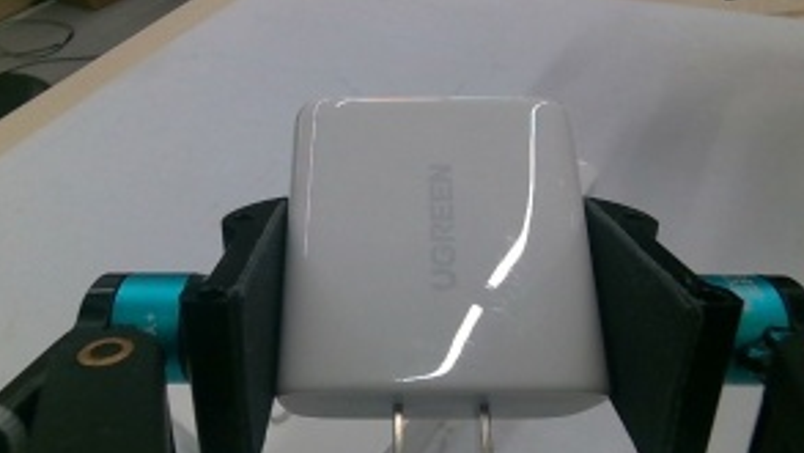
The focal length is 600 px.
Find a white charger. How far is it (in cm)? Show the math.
Pixel: (440, 328)
Endpoints: (286, 310), (596, 310)
Apparent size = 596 − 286 = 310 px
Actual size ≈ 4.0 cm
Distance = focal length × actual size / apparent size = 600 × 4.0 / 310 = 7.7 cm
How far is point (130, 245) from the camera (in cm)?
33.1
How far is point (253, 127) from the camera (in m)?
0.41
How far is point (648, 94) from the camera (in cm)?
39.3
